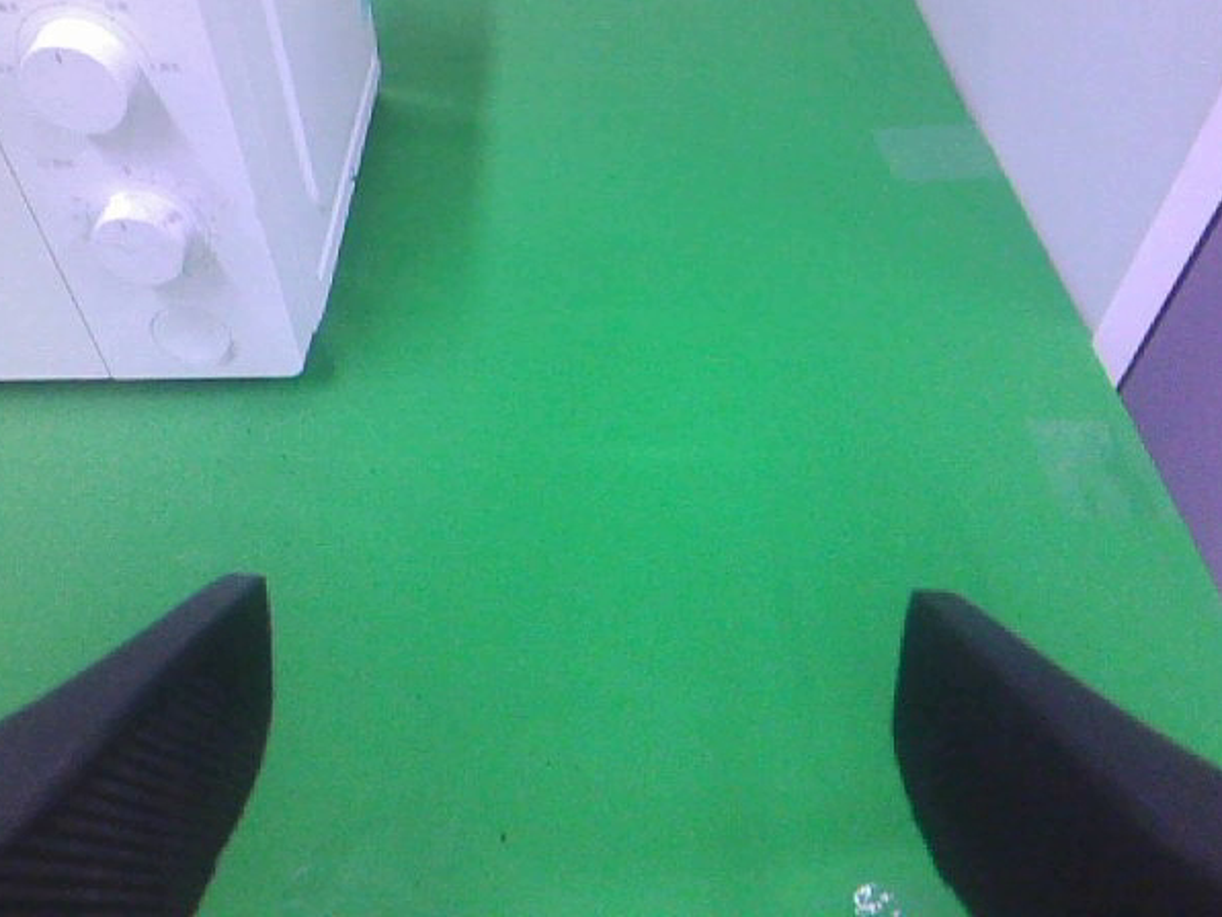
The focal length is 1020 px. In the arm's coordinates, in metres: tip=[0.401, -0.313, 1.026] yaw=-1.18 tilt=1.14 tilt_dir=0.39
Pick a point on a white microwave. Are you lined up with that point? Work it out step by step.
White microwave: at (158, 95)
Going straight down, the gripper lands: below the image
Error right in the image ≈ -0.157 m
Error up in the image ≈ 0.289 m
Image right, in the arm's axes = (cos(yaw), sin(yaw)) = (cos(-1.18), sin(-1.18)) = (0.381, -0.925)
Image up, in the arm's axes = (-sin(yaw), cos(yaw)) = (0.925, 0.381)
Move = error right × image right + error up × image up = -0.157 × (0.381, -0.925) + 0.289 × (0.925, 0.381) = (0.208, 0.255) m
Target = tip + move = (0.401, -0.313) + (0.208, 0.255) = (0.609, -0.058) m
Distance to move = √(0.208² + 0.255²) = 0.329 m
Lined up (within 0.02 m)? 0.329 ≥ 0.02, so no
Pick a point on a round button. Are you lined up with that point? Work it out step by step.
Round button: at (76, 70)
Going straight down, the gripper lands: below the image
Error right in the image ≈ -0.175 m
Error up in the image ≈ 0.272 m
Image right, in the arm's axes = (cos(yaw), sin(yaw)) = (cos(-1.18), sin(-1.18)) = (0.381, -0.925)
Image up, in the arm's axes = (-sin(yaw), cos(yaw)) = (0.925, 0.381)
Move = error right × image right + error up × image up = -0.175 × (0.381, -0.925) + 0.272 × (0.925, 0.381) = (0.185, 0.266) m
Target = tip + move = (0.401, -0.313) + (0.185, 0.266) = (0.586, -0.047) m
Distance to move = √(0.185² + 0.266²) = 0.324 m
Lined up (within 0.02 m)? 0.324 ≥ 0.02, so no
